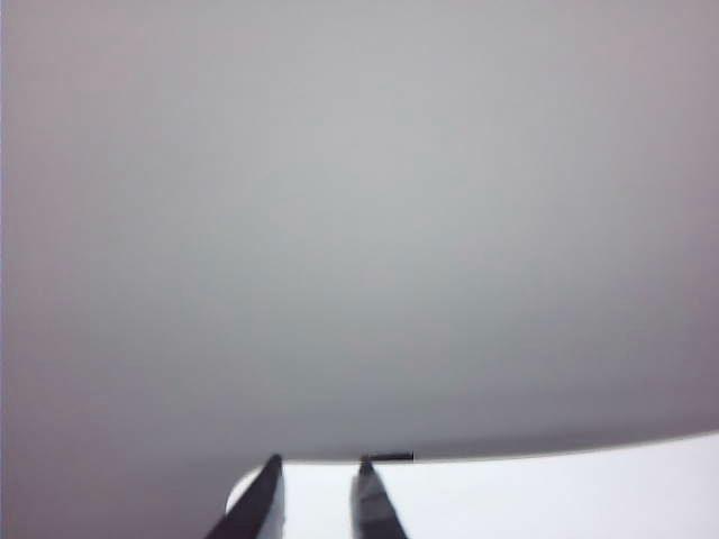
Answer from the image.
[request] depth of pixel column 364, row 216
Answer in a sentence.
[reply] The camera depth at pixel column 364, row 216 is 78.0 centimeters.
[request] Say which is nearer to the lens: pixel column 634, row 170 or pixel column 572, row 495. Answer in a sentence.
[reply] Pixel column 634, row 170 and pixel column 572, row 495 differ in depth, and the closer of them is pixel column 572, row 495.
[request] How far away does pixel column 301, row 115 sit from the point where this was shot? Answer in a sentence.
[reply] The distance between the camera and pixel column 301, row 115 comes out to 72.0 centimeters.
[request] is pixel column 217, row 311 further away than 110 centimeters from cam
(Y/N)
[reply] N
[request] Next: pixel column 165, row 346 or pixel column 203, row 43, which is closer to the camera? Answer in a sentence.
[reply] Of pixel column 165, row 346 and pixel column 203, row 43, the one in front from the camera's view is pixel column 203, row 43.
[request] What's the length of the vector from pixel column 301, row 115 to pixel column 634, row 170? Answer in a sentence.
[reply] distance from pixel column 301, row 115 to pixel column 634, row 170 is roughly 51.1 centimeters
